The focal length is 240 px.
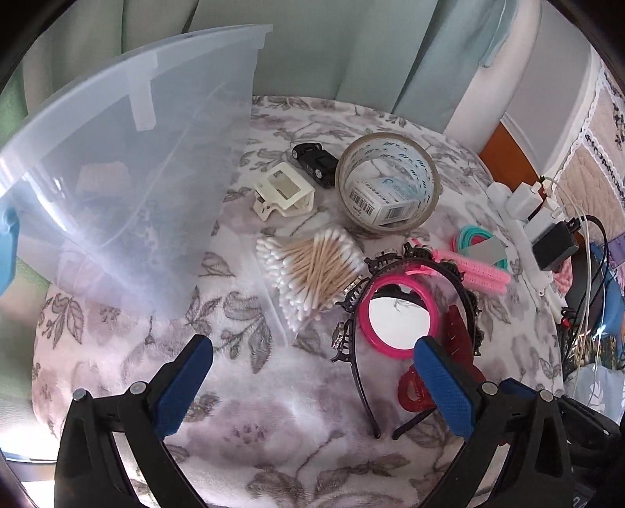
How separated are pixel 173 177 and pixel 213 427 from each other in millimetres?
154

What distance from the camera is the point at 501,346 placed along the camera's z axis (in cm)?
17.5

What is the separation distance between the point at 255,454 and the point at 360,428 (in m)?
0.073

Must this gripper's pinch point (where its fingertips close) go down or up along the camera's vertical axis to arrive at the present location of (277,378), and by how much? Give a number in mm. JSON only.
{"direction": "down", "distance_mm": 38}

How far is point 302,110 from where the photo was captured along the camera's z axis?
35.0 cm

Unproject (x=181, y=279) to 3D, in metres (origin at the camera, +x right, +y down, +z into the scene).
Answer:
(-0.090, 0.008, 0.148)

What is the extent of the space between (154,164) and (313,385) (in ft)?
0.512

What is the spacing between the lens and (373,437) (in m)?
0.131

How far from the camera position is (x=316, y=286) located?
6.30 inches

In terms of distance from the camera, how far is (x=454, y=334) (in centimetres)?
15.8

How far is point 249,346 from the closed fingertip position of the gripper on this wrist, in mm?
53

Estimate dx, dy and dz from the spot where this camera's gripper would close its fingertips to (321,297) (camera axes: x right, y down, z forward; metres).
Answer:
(0.007, -0.016, 0.027)

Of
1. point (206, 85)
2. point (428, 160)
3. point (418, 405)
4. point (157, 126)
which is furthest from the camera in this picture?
point (428, 160)

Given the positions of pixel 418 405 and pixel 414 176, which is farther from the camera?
pixel 414 176

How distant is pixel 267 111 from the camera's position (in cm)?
33.8

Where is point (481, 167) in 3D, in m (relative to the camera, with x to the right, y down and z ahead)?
(0.342, -0.205, 0.362)

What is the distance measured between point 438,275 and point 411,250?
43mm

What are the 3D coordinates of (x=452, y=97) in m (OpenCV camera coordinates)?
(0.274, -0.333, 0.314)

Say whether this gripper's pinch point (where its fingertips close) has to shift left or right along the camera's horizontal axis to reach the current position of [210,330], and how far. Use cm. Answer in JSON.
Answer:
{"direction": "left", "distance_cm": 7.2}

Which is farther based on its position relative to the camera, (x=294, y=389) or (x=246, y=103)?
(x=246, y=103)

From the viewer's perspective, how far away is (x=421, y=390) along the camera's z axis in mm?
132

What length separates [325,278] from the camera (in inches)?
6.47

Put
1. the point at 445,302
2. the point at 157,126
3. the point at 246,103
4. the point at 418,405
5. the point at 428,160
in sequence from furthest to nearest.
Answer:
the point at 246,103, the point at 445,302, the point at 428,160, the point at 418,405, the point at 157,126

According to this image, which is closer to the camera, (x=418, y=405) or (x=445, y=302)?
(x=418, y=405)

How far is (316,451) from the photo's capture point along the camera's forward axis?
0.124m

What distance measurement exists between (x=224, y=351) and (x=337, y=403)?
8.5 centimetres

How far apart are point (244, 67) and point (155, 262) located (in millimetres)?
185
